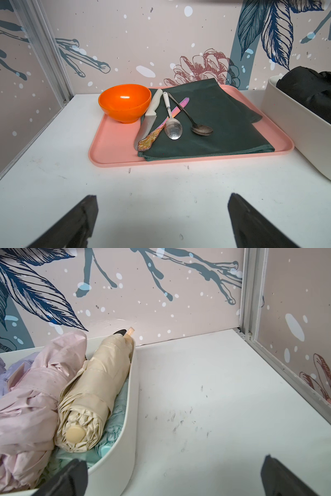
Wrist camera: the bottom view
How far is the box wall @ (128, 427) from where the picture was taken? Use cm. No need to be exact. Roughly 19 cm
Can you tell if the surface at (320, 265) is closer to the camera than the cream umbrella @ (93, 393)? No
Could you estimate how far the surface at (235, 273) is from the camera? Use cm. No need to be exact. Roughly 47 cm
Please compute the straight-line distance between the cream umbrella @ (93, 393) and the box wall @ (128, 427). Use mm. Roughly 46 mm
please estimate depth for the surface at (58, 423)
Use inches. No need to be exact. Roughly 7 in
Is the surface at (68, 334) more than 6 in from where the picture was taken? Yes
